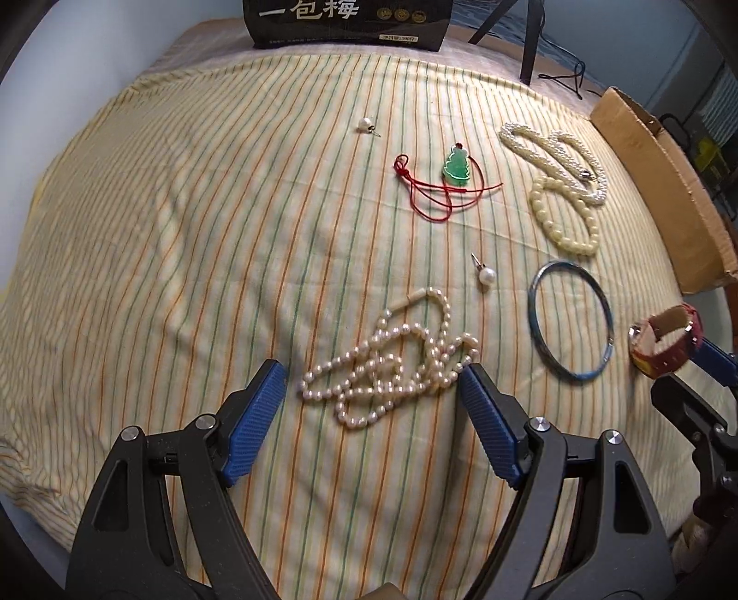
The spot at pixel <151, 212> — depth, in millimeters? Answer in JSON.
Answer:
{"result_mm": 132}
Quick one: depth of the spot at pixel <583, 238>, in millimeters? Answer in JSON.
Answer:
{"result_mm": 151}
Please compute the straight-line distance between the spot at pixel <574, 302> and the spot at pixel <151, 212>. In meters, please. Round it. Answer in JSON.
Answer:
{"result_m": 0.26}
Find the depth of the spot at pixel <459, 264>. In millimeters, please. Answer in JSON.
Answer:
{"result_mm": 136}
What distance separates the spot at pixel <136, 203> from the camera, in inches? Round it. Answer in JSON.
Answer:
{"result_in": 5}
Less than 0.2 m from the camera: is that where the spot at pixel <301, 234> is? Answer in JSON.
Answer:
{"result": true}
